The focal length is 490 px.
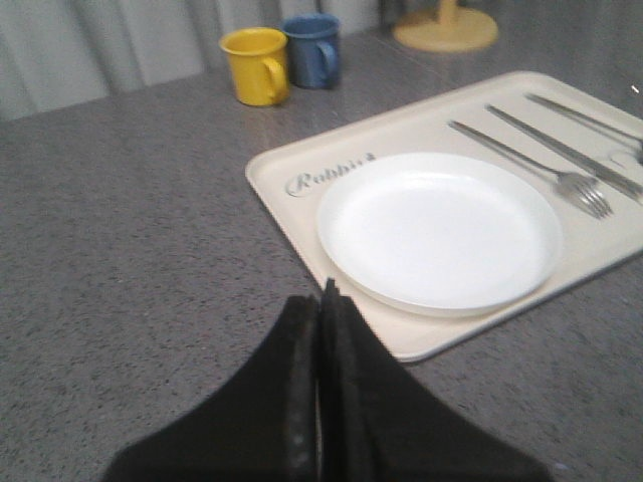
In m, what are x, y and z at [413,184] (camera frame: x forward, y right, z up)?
(0.450, 0.083, 0.032)

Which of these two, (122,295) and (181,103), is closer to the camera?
(122,295)

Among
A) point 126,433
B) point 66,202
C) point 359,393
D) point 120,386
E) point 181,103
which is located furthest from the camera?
point 181,103

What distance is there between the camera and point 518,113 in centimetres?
54.4

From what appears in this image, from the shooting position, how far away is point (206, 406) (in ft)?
0.232

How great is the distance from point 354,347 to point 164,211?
396 millimetres

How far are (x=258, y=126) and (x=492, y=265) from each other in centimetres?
31.8

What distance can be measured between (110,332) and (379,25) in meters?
0.636

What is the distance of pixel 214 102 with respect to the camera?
62.4 cm

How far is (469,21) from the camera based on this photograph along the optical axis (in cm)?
74.0

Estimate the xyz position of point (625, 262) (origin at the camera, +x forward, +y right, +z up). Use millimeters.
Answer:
(367, 224, -32)

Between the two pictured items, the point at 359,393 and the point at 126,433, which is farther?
the point at 126,433

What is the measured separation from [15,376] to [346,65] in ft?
1.741

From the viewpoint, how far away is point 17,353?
0.341 metres

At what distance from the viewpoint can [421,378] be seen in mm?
305

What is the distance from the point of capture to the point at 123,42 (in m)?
0.632

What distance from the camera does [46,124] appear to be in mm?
610

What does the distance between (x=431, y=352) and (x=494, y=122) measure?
0.317m

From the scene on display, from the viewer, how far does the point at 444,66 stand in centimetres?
65.6

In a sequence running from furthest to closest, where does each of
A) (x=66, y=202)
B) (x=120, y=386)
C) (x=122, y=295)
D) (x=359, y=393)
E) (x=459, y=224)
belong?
(x=66, y=202) → (x=459, y=224) → (x=122, y=295) → (x=120, y=386) → (x=359, y=393)

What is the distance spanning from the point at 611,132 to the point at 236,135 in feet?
1.288

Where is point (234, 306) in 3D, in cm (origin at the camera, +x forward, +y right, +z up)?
(36.0, -6.4, -6.4)

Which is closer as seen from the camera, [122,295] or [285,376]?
[285,376]
